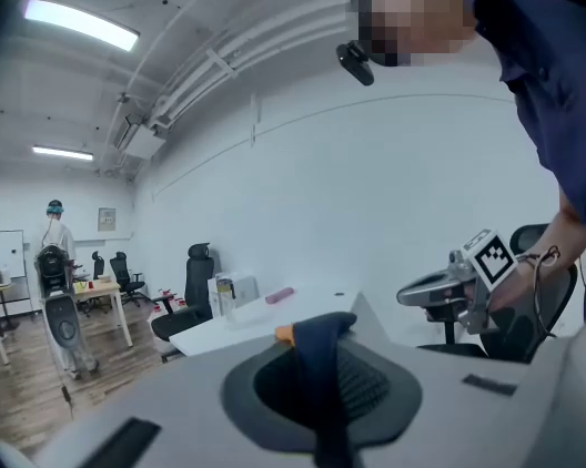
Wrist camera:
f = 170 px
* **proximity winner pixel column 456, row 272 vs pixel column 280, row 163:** Pixel column 456, row 272
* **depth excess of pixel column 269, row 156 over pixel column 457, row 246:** 0.67 metres
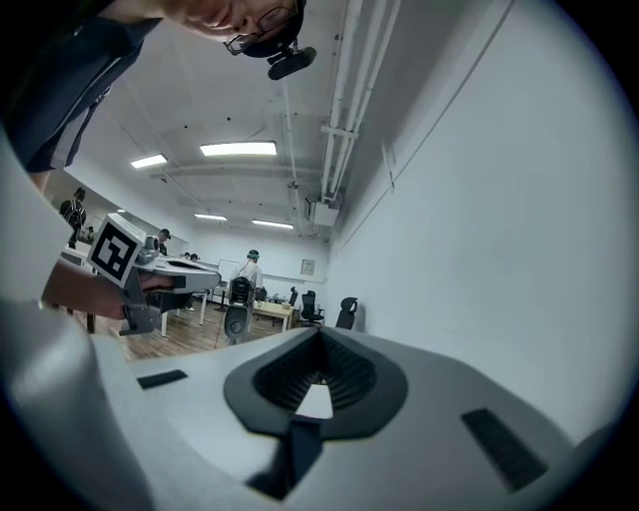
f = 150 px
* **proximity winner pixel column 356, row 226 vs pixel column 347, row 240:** Pixel column 356, row 226
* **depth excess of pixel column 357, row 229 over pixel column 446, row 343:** 1.65 metres
